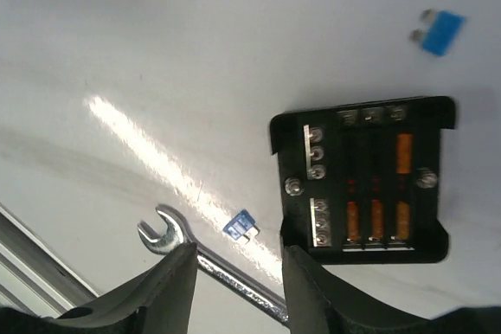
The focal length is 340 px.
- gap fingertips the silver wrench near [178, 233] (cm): 9.8
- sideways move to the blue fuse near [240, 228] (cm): right by 0.2
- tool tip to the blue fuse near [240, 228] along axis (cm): 5.7
